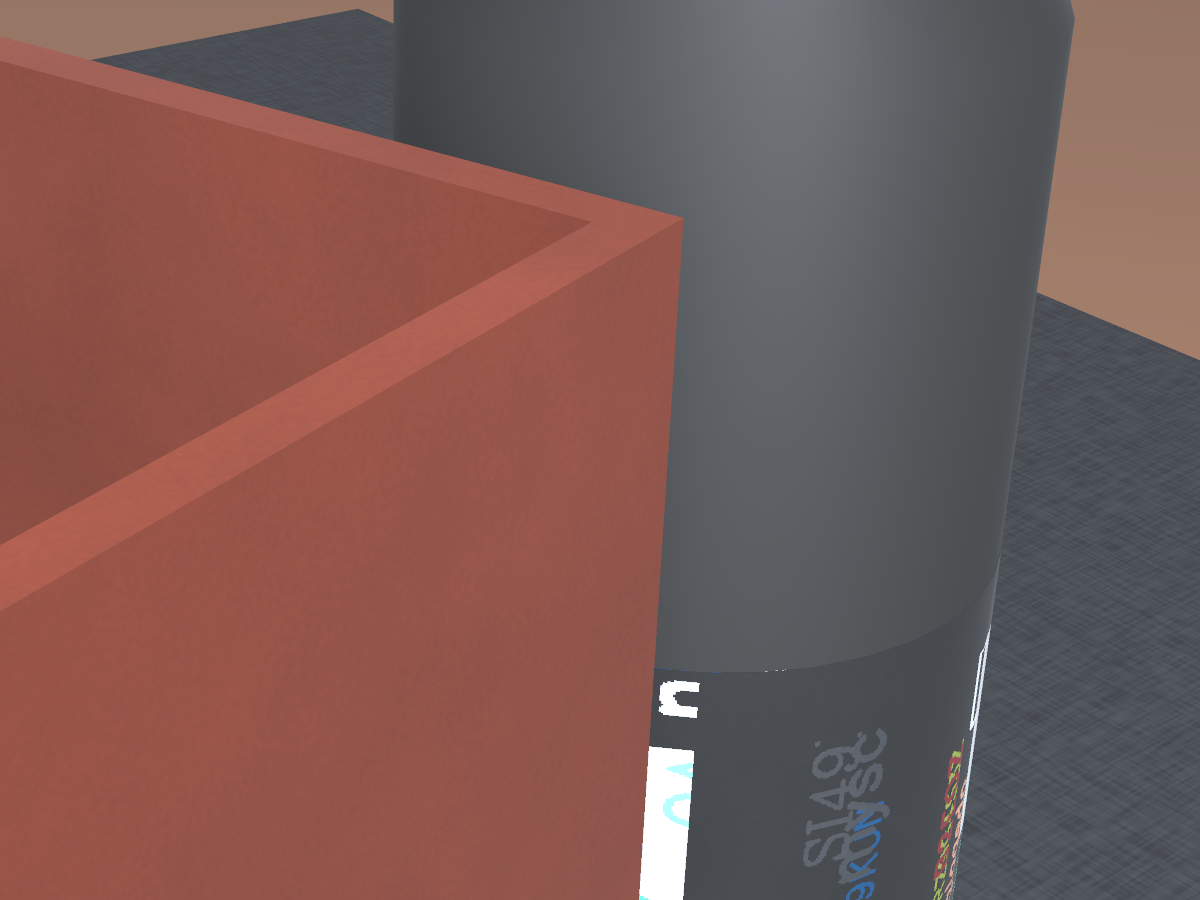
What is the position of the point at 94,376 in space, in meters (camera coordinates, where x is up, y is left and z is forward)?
(0.010, 0.068, 0.319)

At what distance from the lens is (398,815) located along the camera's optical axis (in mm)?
250

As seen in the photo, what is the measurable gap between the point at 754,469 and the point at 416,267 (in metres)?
0.048

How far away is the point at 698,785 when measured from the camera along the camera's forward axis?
0.312m

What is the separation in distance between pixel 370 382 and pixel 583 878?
0.093 m

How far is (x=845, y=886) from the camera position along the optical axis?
32.7cm

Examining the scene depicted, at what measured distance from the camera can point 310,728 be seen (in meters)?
0.230

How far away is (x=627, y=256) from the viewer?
25.9cm

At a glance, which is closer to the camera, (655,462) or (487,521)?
(487,521)

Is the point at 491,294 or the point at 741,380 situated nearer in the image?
the point at 491,294

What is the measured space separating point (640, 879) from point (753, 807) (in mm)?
19

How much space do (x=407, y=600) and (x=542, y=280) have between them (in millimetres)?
37

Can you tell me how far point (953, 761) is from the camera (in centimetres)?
33.6

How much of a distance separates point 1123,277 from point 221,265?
3018mm

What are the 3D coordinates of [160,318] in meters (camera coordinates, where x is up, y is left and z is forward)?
(0.017, 0.057, 0.308)

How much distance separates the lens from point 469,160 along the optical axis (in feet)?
0.946

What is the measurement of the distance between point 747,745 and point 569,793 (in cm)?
3.4

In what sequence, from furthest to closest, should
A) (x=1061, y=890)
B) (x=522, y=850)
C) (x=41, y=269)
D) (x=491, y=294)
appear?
(x=1061, y=890), (x=41, y=269), (x=522, y=850), (x=491, y=294)

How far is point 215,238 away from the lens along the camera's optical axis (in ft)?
0.977

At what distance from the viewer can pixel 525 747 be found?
0.271m

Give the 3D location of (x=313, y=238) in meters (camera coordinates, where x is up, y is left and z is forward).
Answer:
(0.026, 0.035, 0.289)

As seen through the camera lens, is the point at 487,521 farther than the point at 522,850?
No

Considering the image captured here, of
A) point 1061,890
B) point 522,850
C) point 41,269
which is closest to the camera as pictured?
point 522,850
